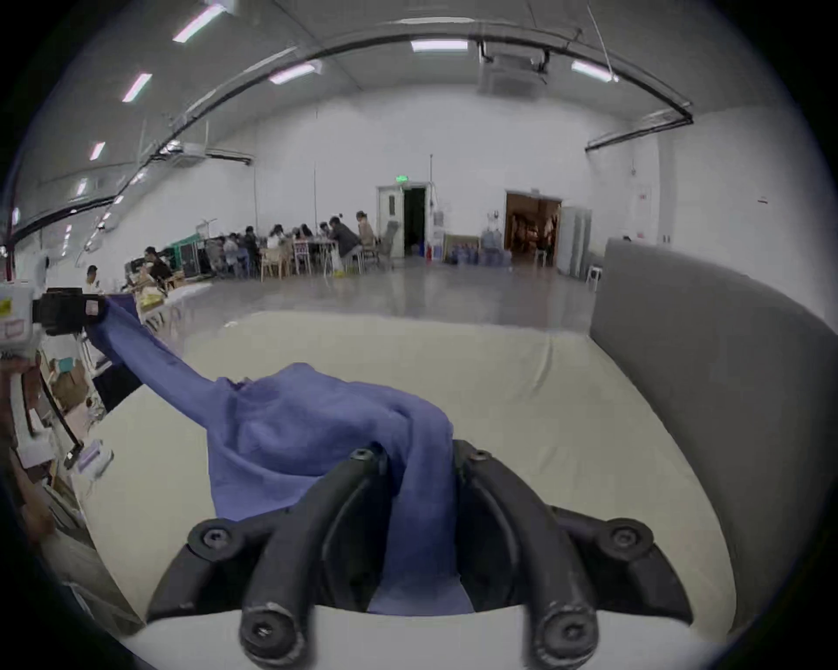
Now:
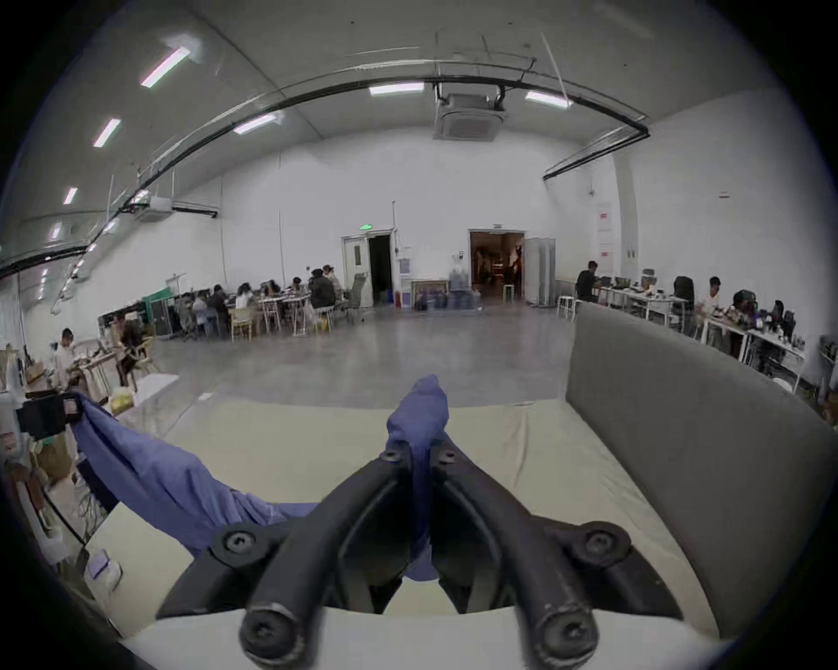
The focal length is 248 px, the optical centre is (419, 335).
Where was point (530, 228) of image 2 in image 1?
[568, 197]
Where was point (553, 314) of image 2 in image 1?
[583, 285]
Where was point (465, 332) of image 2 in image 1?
[494, 287]
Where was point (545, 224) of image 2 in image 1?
[583, 196]
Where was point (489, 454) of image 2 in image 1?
[512, 362]
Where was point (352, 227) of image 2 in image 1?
[388, 178]
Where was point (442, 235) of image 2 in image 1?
[479, 193]
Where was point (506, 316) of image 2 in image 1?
[536, 279]
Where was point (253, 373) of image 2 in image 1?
[280, 306]
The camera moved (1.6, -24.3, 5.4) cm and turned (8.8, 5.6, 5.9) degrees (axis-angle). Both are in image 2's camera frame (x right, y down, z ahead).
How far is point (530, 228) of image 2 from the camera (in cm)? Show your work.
Match in image 1: (568, 197)
Lens distortion: too large to triangulate
Depth by eye ≈ 624.1 cm
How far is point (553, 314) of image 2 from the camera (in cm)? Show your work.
Match in image 1: (583, 285)
Lens distortion: too large to triangulate
Depth by eye ≈ 524.8 cm
